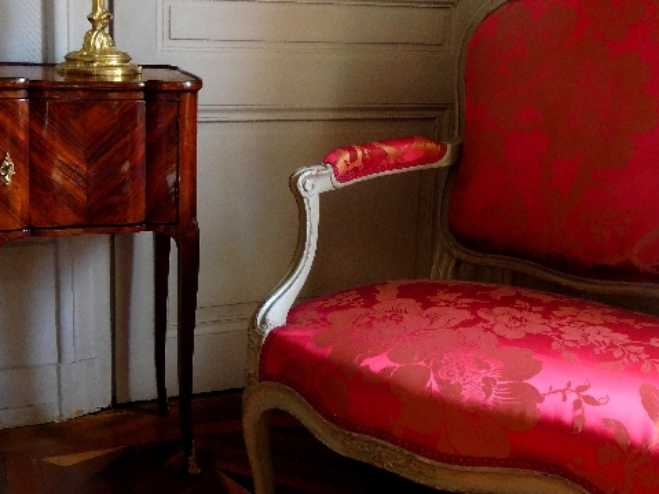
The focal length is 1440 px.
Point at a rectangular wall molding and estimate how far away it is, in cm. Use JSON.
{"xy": [306, 22], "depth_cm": 268.3}
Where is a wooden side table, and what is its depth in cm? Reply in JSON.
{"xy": [81, 191], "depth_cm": 227.4}
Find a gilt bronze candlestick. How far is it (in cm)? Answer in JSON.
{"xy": [99, 15], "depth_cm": 235.9}
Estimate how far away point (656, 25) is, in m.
2.263
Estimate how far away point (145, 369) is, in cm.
270.9
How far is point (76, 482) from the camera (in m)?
2.413
